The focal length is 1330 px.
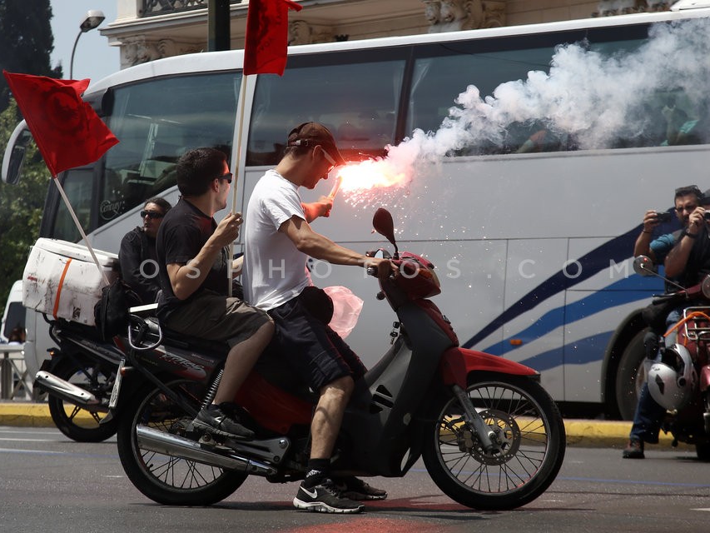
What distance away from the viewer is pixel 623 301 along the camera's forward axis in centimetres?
1080

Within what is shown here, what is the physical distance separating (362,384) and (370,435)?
24 centimetres

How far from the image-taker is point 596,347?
431 inches

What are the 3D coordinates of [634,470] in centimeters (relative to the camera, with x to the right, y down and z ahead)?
(164, 119, 774)

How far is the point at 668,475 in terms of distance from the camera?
23.9 ft

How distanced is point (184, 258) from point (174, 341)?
1.26ft

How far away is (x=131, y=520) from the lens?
17.9ft

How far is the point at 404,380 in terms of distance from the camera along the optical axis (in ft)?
18.4

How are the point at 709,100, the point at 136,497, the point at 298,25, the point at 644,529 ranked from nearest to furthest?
1. the point at 644,529
2. the point at 136,497
3. the point at 709,100
4. the point at 298,25

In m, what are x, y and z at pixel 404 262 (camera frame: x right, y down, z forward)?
(0.21, -0.02, 5.55)

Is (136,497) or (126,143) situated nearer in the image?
(136,497)

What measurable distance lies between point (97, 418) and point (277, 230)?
5.09m

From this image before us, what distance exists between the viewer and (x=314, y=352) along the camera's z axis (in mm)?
5587

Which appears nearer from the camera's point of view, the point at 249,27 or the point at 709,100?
the point at 249,27

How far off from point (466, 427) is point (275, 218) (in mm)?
1198

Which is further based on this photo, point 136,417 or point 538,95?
point 538,95

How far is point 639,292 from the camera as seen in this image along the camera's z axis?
35.3 feet

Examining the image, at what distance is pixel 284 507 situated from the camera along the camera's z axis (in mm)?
5905

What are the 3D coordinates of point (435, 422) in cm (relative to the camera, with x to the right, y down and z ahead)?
(34, 66, 561)

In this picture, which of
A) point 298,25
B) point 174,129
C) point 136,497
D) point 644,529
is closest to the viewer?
point 644,529

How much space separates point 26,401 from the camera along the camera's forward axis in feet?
49.6

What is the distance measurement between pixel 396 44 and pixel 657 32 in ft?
8.20

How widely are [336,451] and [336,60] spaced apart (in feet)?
23.7
